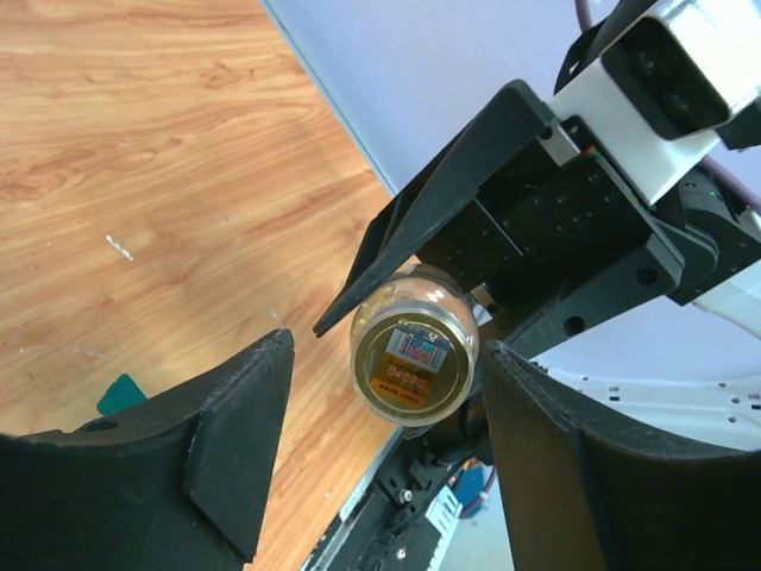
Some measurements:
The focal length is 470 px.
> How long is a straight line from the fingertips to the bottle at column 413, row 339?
1.0cm, roughly.
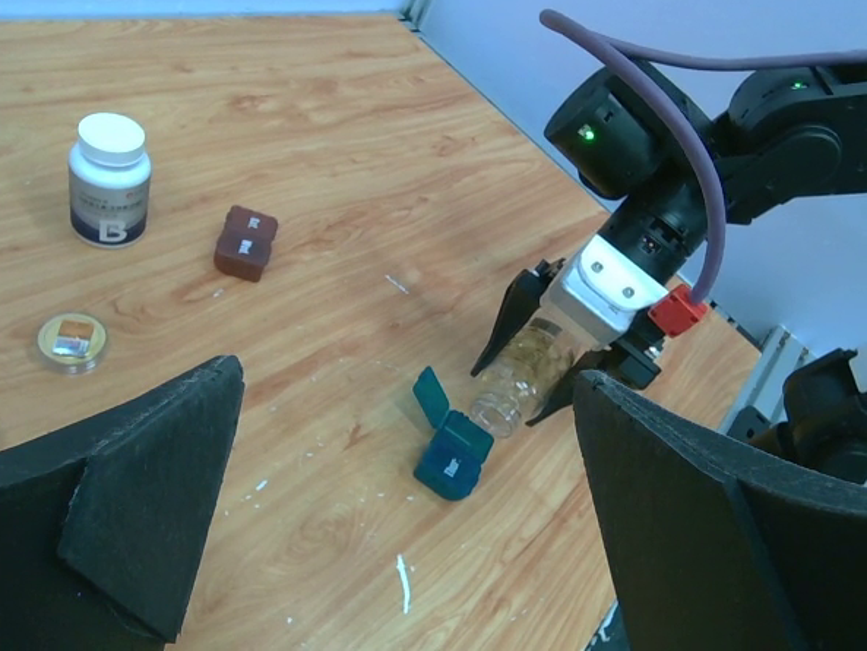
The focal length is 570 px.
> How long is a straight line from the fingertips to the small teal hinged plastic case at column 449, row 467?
25.7cm, roughly.
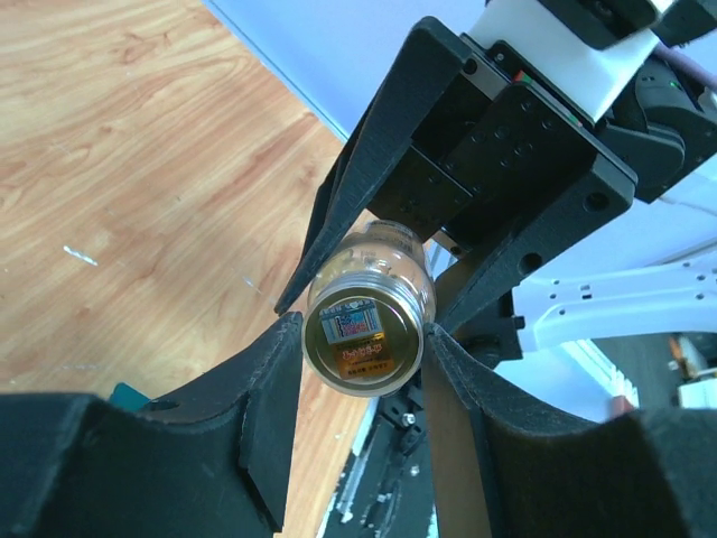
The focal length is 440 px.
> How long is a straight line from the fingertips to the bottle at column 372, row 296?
1.9cm, roughly.
